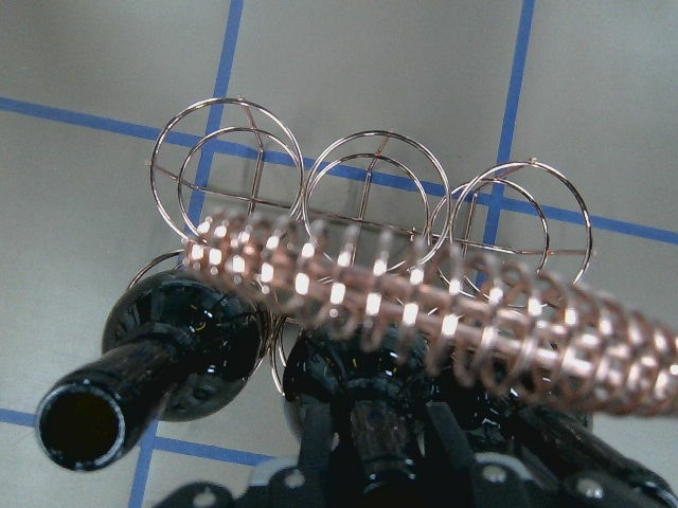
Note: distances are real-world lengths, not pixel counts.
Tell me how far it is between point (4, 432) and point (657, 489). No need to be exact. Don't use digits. four hundred thirty-one millimetres
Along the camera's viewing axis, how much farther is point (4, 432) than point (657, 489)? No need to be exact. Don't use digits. two hundred thirty-five millimetres
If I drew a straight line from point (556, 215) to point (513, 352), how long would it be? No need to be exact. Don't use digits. three hundred two millimetres
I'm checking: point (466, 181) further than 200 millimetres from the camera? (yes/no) yes
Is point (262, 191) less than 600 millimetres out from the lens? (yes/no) yes
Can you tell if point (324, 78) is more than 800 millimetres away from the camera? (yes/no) no
